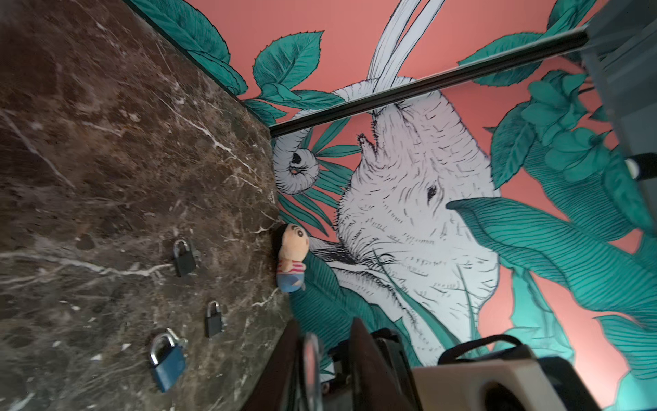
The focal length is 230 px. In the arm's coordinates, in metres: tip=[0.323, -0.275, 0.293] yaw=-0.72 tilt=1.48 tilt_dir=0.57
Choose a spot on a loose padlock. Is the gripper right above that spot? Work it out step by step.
Loose padlock: pixel (166, 369)
Spot straight below the gripper: left of the picture
Offset right in the picture ≈ 0.177 m
Offset up in the picture ≈ 0.042 m
Picture right, in the arm's axes = (cos(yaw), sin(yaw)) = (cos(-0.72), sin(-0.72)) = (0.752, -0.659)
Picture up, in the arm's axes = (-sin(yaw), cos(yaw)) = (0.659, 0.752)
Move = offset right · picture right + offset up · picture up = 0.177 · (0.752, -0.659) + 0.042 · (0.659, 0.752) = (0.161, -0.085) m
Target = tip + move = (0.323, -0.275) + (0.161, -0.085) = (0.484, -0.360) m
Distance to move = √(0.161² + (-0.085)²) = 0.182 m
Lined up (within 0.02 m)? 0.182 ≥ 0.02, so no
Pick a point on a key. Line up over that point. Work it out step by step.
Key: pixel (177, 338)
Spot straight below the gripper: left of the picture
Offset right in the picture ≈ 0.184 m
Offset up in the picture ≈ 0.079 m
Picture right, in the arm's axes = (cos(yaw), sin(yaw)) = (cos(-0.72), sin(-0.72)) = (0.752, -0.659)
Picture up, in the arm's axes = (-sin(yaw), cos(yaw)) = (0.659, 0.752)
Move = offset right · picture right + offset up · picture up = 0.184 · (0.752, -0.659) + 0.079 · (0.659, 0.752) = (0.190, -0.062) m
Target = tip + move = (0.323, -0.275) + (0.190, -0.062) = (0.513, -0.337) m
Distance to move = √(0.190² + (-0.062)²) = 0.200 m
Already lined up (within 0.02 m)? 0.200 ≥ 0.02, so no
